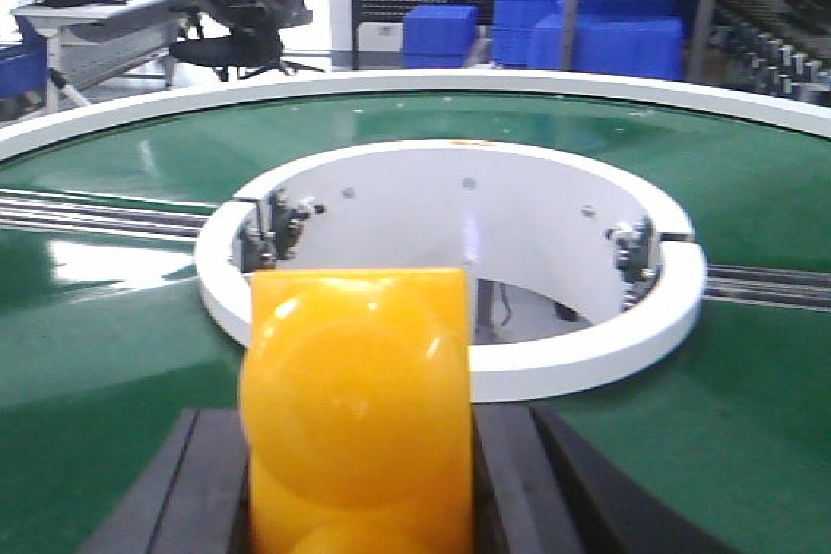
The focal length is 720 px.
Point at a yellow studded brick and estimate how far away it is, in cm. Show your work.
Position in the image: (357, 377)
Edge pixels: (249, 455), (472, 455)
Size in pixels = 472 − 249 = 223 px
Real size ≈ 3.1 cm
Distance from the camera = focal length × real size ÷ size in pixels = 720 × 3.1 ÷ 223 = 10.0 cm
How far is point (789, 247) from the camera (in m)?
0.899
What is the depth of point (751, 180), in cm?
111.7
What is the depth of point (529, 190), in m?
1.134
